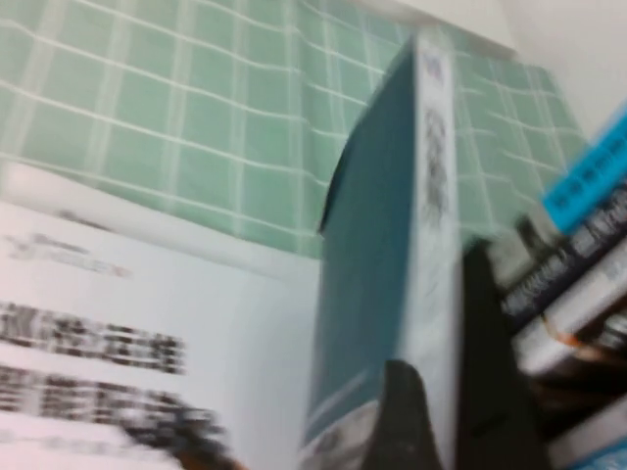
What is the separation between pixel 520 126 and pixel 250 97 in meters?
0.240

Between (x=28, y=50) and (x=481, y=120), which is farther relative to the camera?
(x=481, y=120)

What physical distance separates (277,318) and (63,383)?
0.101m

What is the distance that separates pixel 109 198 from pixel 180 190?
3.7 cm

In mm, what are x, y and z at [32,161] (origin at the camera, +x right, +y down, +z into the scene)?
(-127, -38, 278)

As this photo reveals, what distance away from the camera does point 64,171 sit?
0.282m

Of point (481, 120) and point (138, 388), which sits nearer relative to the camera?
point (138, 388)

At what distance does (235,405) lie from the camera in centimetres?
25.9

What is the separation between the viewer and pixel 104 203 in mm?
282

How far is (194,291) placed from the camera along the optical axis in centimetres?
27.9

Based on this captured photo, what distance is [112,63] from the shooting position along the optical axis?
1.088ft

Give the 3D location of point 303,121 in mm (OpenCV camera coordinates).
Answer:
(-2, -76, 376)

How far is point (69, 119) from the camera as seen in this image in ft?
0.980

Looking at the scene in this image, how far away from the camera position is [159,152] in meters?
0.312

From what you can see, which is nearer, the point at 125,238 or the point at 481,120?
the point at 125,238

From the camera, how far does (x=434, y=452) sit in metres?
0.081
